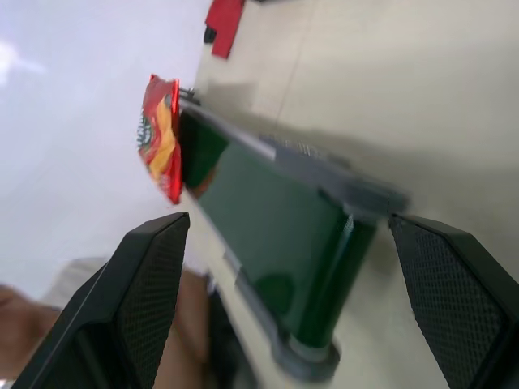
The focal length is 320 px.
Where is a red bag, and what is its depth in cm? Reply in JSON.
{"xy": [161, 138], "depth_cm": 40.4}
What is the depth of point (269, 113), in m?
0.38
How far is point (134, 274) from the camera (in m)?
0.06
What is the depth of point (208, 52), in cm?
63.3
